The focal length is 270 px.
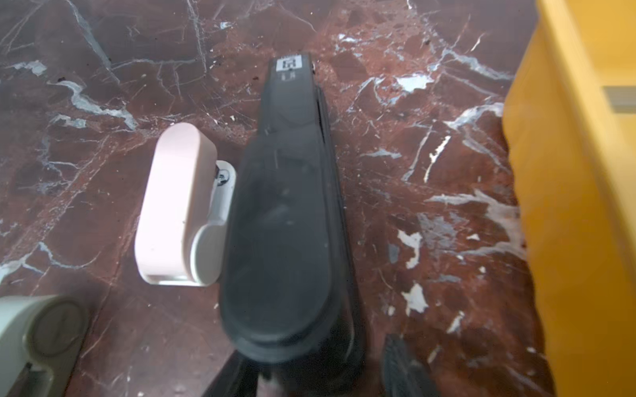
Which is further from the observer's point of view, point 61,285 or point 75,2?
point 75,2

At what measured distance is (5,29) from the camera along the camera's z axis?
0.972ft

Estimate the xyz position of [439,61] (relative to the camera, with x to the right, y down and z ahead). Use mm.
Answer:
(80, -85, 176)

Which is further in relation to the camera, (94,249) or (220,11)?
(220,11)

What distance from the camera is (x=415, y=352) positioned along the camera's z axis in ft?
0.348

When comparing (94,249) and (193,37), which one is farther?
(193,37)

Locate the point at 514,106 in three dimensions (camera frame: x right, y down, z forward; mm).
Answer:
(93, -41, 126)

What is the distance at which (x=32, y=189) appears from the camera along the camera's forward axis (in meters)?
0.177

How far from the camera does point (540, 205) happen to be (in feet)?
0.327

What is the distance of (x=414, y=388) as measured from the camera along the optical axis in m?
0.068

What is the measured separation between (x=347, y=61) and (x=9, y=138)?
263 millimetres

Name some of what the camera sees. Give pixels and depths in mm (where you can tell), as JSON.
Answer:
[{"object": "pink stapler", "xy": [178, 204], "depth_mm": 110}, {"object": "black stapler", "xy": [288, 220]}]

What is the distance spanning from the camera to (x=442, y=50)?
18.0cm

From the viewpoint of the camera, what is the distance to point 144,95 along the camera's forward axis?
205 millimetres

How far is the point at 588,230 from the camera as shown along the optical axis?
0.241ft

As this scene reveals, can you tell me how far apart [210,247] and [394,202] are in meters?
0.090

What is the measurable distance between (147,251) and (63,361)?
63 mm

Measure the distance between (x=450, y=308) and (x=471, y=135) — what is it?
88mm
